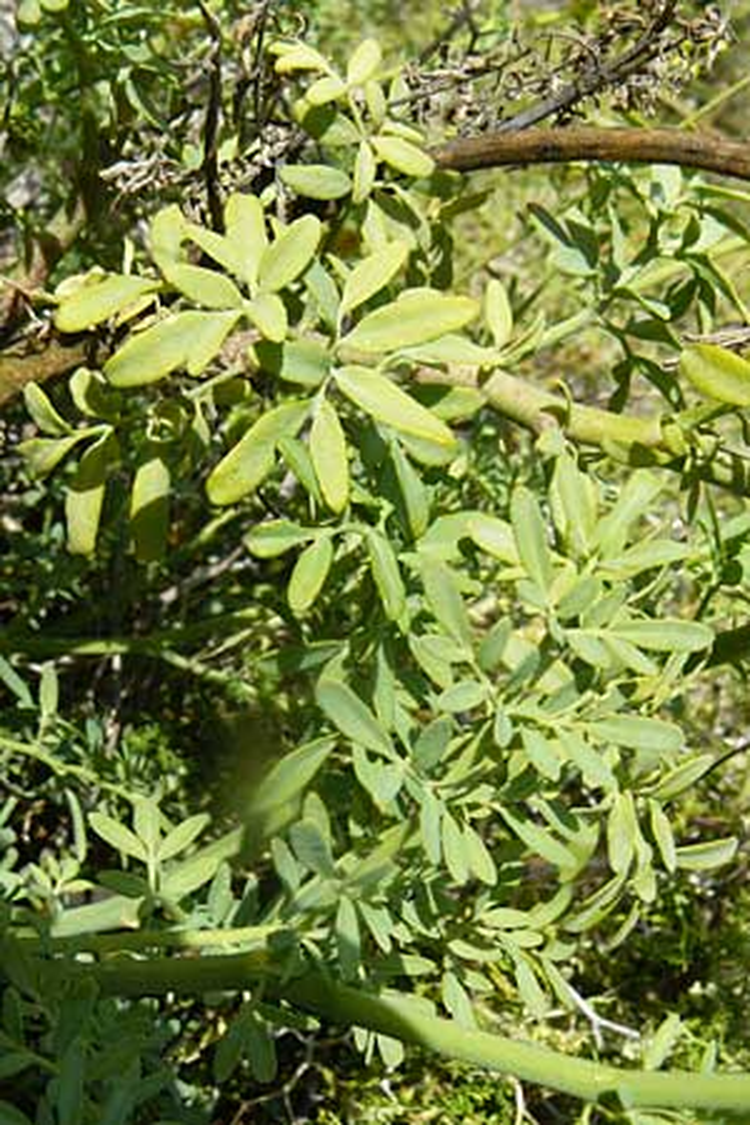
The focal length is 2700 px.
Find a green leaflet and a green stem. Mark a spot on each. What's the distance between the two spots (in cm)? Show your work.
Green leaflet: at (411, 321), depth ≈ 58.3 cm
Green stem: at (151, 941), depth ≈ 63.2 cm
Gap in the image plane ≈ 15.3 cm
Depth gap = 63.2 − 58.3 = 4.9 cm
Straight-line distance = √(gap in the image plane² + depth gap²) = √(15.3² + 4.9²) = 16.1 cm
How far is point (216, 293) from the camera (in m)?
0.576
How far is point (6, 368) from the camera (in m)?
0.700
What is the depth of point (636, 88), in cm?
71.2
